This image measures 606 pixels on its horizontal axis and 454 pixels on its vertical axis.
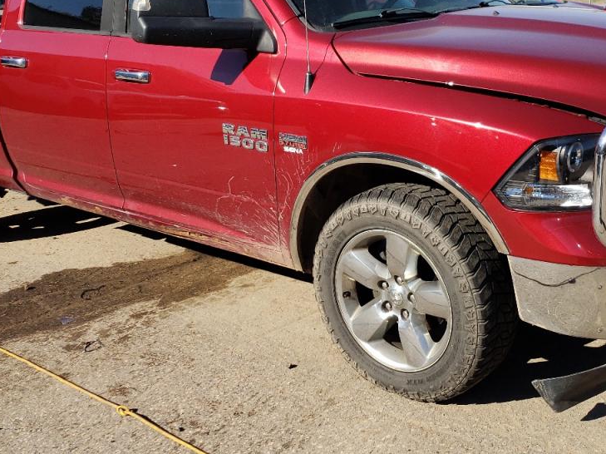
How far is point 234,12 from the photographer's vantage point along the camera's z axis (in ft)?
12.1

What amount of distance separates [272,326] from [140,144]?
1084mm

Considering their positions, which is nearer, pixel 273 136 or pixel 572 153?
pixel 572 153

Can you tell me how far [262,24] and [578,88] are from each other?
4.61 feet

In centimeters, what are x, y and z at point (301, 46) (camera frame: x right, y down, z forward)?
(-1, -75, 342)

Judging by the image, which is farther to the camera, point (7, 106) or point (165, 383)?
point (7, 106)

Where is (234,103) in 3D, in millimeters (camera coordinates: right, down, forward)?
(-297, -533, 3600)

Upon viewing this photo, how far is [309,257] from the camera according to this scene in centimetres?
371

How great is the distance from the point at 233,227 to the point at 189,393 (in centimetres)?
80

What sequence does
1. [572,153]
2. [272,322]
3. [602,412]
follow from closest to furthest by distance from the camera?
[572,153] → [602,412] → [272,322]

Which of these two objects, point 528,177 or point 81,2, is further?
point 81,2

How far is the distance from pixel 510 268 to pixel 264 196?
1215 mm

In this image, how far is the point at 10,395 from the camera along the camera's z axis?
11.6 ft

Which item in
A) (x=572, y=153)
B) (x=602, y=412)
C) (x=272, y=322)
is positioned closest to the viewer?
(x=572, y=153)

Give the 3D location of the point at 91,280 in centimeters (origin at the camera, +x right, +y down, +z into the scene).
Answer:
(-121, 30, 485)

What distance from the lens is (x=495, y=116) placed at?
2.75m

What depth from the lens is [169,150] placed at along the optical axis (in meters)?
3.95

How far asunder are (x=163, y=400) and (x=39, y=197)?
6.96ft

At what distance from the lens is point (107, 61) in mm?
4133

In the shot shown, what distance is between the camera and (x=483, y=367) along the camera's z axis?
3.03 m

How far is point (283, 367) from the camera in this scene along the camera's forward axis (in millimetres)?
3643

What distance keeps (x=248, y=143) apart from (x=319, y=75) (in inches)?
19.0

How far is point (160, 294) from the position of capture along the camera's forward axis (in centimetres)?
455
